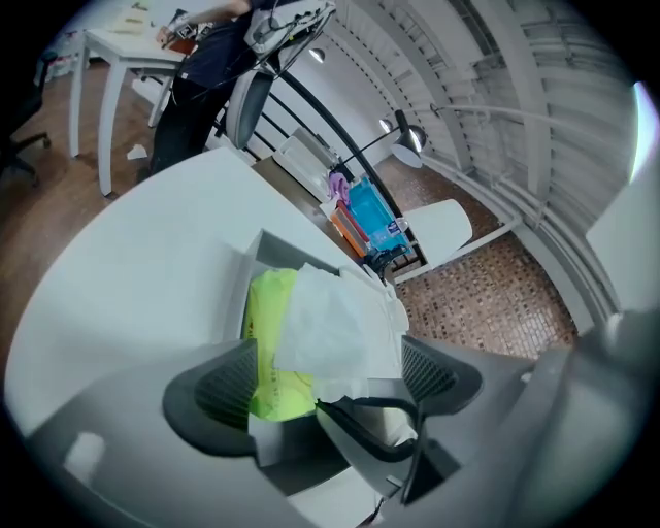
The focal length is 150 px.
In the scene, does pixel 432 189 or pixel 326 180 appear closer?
pixel 326 180

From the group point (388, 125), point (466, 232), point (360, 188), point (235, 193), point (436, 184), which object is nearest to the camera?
point (235, 193)

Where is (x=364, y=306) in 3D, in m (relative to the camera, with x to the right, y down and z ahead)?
(0.050, 0.063, 0.221)

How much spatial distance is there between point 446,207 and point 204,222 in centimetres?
59.6

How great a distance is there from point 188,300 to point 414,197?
383.4 cm

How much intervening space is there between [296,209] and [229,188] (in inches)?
6.21

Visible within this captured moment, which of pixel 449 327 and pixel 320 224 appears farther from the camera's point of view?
pixel 449 327

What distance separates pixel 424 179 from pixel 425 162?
88.6 cm

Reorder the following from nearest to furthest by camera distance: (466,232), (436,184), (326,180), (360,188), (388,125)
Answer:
(466,232)
(326,180)
(360,188)
(436,184)
(388,125)

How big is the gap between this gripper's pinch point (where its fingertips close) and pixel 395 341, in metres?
0.20

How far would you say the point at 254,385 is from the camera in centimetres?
7.2

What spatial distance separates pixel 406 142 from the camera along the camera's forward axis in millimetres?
492

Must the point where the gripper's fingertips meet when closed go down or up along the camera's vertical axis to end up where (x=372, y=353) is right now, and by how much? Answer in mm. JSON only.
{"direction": "down", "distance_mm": 63}

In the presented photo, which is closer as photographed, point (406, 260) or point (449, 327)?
point (449, 327)

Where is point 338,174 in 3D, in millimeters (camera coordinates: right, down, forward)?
(34, -359, 576)

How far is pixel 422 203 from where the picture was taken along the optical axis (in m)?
2.83

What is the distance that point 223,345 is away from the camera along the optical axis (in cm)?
6.1

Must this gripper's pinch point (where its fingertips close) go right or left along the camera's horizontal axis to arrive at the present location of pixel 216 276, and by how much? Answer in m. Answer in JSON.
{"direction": "left", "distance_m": 0.135}

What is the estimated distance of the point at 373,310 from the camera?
23.8 cm

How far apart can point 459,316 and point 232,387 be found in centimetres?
217.2

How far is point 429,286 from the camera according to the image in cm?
188.9

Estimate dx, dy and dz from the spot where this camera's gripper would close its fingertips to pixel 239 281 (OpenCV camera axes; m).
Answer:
(-0.104, -0.035, 0.042)

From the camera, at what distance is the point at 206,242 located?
0.508ft

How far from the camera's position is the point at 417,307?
1.88 m

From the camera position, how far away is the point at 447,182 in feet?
8.65

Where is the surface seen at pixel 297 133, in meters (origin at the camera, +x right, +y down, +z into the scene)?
(-0.149, -0.592, 0.577)

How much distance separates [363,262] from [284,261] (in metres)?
0.39
